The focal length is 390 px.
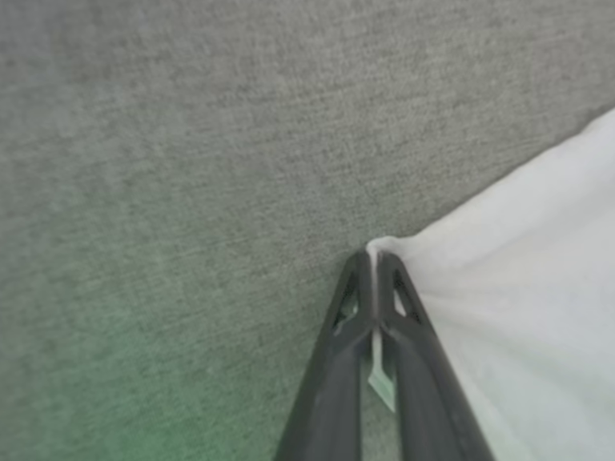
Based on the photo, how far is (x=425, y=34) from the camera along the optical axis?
8.7cm

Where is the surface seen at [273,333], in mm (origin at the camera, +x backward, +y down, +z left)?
(-93, 23, 7)

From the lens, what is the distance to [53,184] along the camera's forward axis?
0.288ft

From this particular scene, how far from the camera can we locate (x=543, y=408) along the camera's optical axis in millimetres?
95

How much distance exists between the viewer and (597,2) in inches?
3.44

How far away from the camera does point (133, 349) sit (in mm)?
92

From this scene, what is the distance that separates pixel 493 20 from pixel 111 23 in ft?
0.28

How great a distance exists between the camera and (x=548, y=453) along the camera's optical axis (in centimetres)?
9.6

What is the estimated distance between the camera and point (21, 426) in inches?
3.64

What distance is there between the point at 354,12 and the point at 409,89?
0.02 metres

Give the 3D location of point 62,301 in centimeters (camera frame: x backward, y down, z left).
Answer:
(-9.0, 1.4, 5.0)

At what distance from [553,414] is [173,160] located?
4.40 inches

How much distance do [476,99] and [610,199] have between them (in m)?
0.05

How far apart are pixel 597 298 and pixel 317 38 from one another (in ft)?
0.32

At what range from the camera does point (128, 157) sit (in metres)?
0.09

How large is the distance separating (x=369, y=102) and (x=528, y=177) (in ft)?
0.14

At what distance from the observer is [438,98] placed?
0.291 ft

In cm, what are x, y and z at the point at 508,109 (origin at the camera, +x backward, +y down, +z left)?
(-8.9, -3.0, -5.0)
